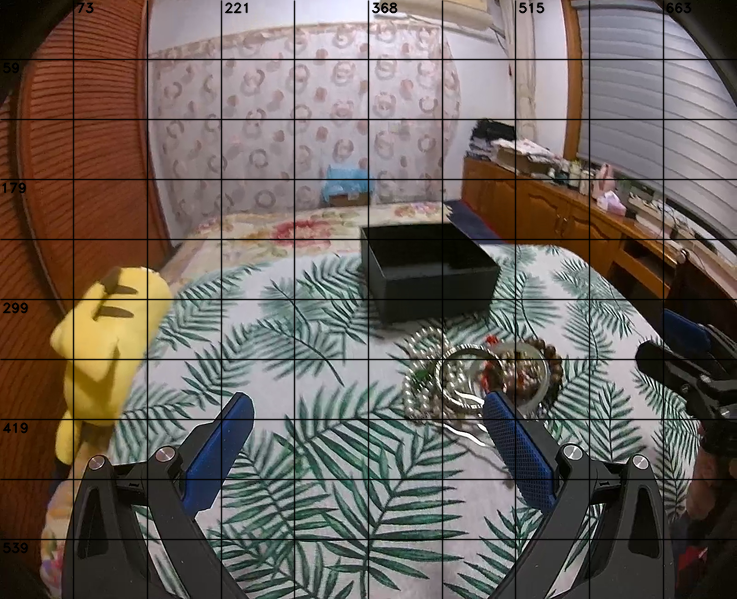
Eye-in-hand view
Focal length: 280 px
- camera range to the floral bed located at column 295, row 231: 1202 millimeters.
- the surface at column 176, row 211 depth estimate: 1756 millimeters.
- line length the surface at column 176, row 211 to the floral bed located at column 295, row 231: 1379 millimeters.
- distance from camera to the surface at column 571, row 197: 1138 millimeters.
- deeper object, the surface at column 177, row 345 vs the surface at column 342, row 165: The surface at column 342, row 165.
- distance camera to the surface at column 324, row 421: 203 millimeters.
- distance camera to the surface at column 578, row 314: 296 millimeters.
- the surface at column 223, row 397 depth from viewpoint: 215 millimeters.
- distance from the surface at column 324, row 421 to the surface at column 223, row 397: 93 millimeters.
